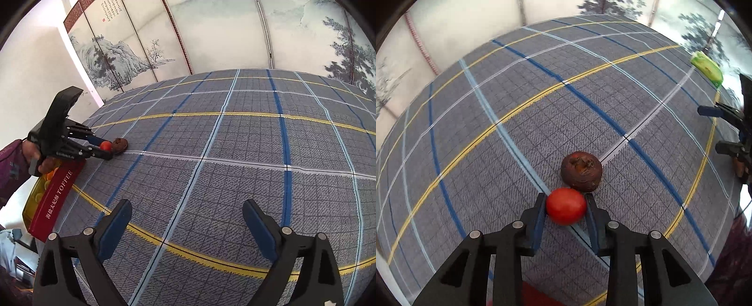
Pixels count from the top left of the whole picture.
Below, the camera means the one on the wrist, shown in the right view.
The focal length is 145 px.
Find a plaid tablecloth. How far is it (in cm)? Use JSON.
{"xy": [517, 106], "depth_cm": 16.4}
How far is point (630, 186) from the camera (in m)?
0.13
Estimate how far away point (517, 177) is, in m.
0.13
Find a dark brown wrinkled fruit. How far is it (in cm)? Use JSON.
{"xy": [581, 171], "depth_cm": 11.4}
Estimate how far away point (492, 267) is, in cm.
10.1
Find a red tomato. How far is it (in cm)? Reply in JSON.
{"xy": [566, 206], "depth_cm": 9.9}
